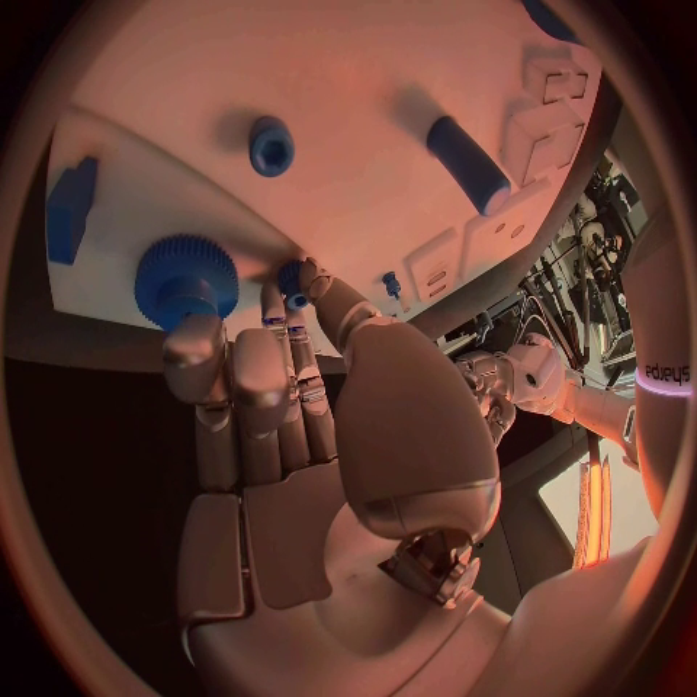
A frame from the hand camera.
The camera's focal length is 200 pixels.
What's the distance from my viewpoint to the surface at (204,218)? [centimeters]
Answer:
6.9
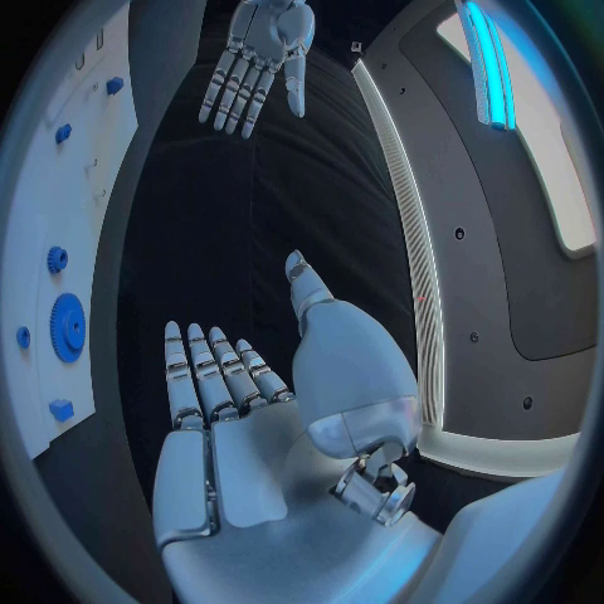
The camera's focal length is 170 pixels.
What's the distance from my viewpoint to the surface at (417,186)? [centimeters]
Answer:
111.2
